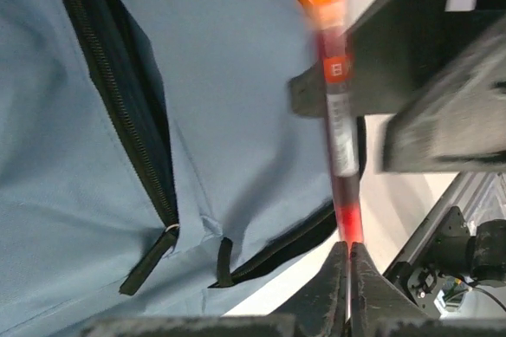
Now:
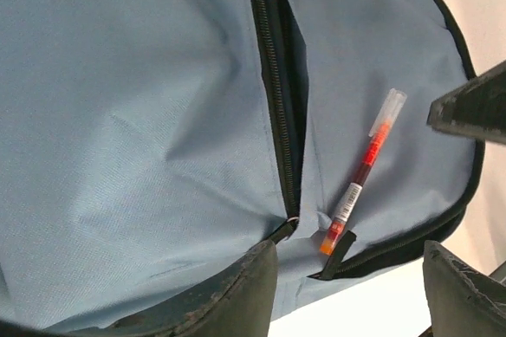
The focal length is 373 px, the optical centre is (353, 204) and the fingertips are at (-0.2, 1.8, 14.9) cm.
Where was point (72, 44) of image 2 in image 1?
out of view
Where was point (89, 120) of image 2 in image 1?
out of view
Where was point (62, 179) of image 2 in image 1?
out of view
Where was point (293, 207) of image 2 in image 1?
[169, 215]
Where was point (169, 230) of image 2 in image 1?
[14, 270]
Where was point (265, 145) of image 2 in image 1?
[115, 153]
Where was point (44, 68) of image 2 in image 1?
out of view
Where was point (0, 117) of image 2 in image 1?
out of view
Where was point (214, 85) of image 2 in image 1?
[33, 96]
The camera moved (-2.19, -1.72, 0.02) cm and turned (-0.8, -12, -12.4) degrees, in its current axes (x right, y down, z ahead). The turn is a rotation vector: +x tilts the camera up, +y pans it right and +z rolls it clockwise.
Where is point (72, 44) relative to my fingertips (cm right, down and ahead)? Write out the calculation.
Same point in image 1: out of view, so can't triangulate
Depth by eye ≈ 17.3 cm
Right of the camera ≈ -13.2 cm
Down from the camera ≈ -7.5 cm
From the fingertips = (right, down, depth) - fingertips = (-13.2, -7.5, 17.3) - (-0.2, 1.8, 14.9) = (-13.0, -9.3, 2.4) cm
Is that point where the fingertips would close? no
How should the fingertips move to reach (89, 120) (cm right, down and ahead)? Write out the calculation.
Same point in image 1: out of view, so can't triangulate
Depth by eye ≈ 17.7 cm
Right of the camera ≈ -12.7 cm
Down from the camera ≈ -4.0 cm
From the fingertips = (right, down, depth) - fingertips = (-12.7, -4.0, 17.7) - (-0.2, 1.8, 14.9) = (-12.5, -5.8, 2.8) cm
Is that point where the fingertips would close? no
